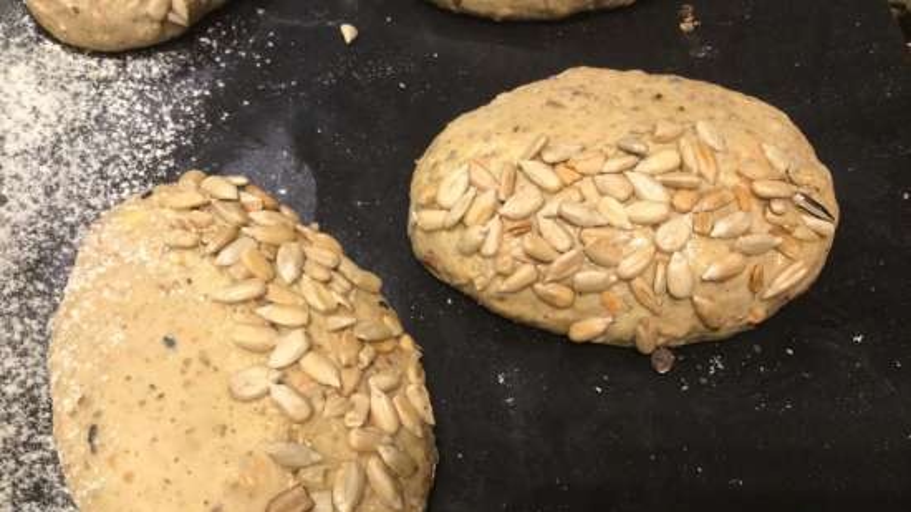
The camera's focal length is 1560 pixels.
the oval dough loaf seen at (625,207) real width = 2.7 inches.
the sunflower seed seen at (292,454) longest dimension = 0.5 inches.
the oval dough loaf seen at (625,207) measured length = 4.2 inches.
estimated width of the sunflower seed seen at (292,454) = 0.2 inches.
